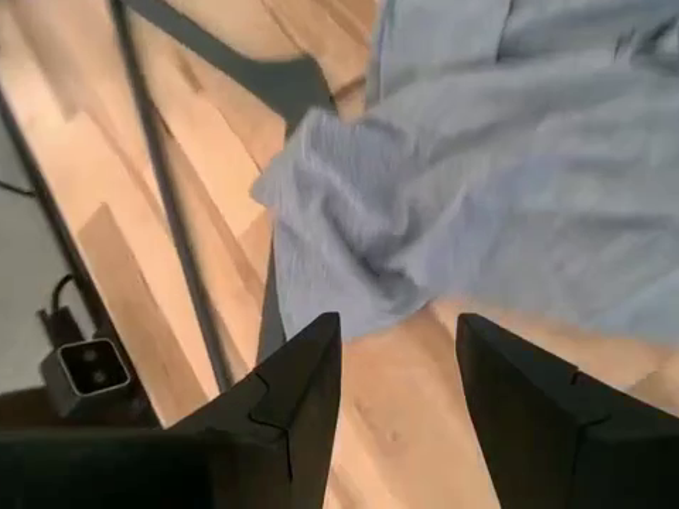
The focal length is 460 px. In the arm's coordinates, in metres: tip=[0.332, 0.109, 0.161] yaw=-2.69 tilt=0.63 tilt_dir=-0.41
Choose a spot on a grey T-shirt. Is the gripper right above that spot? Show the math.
Grey T-shirt: pixel (549, 184)
Spot straight below the gripper: (504, 315)
Gap right in the image ≈ 0.027 m
Gap up in the image ≈ 0.072 m
Image right, in the arm's axes = (cos(yaw), sin(yaw)) = (cos(-2.69), sin(-2.69)) = (-0.900, -0.436)
Image up, in the arm's axes = (-sin(yaw), cos(yaw)) = (0.436, -0.900)
Move = gap right × image right + gap up × image up = 0.027 × (-0.900, -0.436) + 0.072 × (0.436, -0.900) = (0.007, -0.077) m
Target = tip + move = (0.332, 0.109) + (0.007, -0.077) = (0.339, 0.032) m
Distance to move = √(0.007² + (-0.077)²) = 0.077 m
Lined up (within 0.02 m)? 0.077 ≥ 0.02, so no
